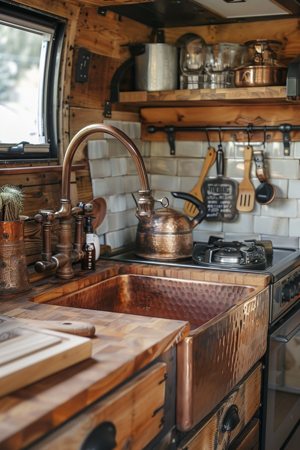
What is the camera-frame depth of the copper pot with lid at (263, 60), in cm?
243.4
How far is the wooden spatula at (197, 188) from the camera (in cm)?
285.5
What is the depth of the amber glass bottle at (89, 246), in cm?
207.8
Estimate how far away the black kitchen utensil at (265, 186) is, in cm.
269.9
